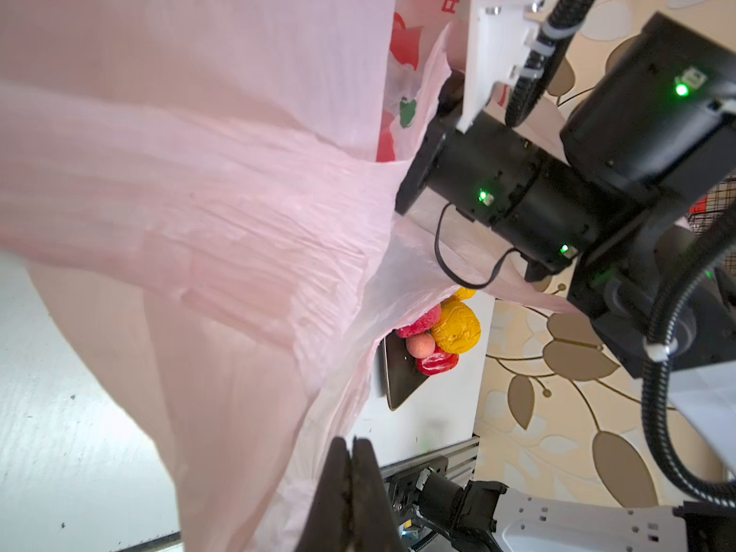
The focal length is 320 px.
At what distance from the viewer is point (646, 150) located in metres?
0.151

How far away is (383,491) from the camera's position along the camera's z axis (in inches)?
2.84

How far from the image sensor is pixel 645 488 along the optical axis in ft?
1.969

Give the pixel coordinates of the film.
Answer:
(195,191)

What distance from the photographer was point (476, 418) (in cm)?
79.5

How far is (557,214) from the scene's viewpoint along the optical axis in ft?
0.606

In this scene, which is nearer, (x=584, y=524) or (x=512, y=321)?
(x=584, y=524)

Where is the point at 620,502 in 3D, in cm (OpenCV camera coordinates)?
(47.7, 40.1, 61.5)

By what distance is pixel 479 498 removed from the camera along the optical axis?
438 mm

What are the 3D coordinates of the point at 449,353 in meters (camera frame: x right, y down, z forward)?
(0.108, 0.096, 0.424)

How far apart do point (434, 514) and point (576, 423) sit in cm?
40.7

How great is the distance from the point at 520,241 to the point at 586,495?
0.707 metres

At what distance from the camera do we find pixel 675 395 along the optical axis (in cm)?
19.2

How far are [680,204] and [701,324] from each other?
0.194ft

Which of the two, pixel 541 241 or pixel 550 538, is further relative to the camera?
pixel 550 538

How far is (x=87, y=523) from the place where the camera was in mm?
178

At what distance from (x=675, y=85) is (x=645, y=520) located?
1.190 ft

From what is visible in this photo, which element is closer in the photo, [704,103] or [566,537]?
[704,103]
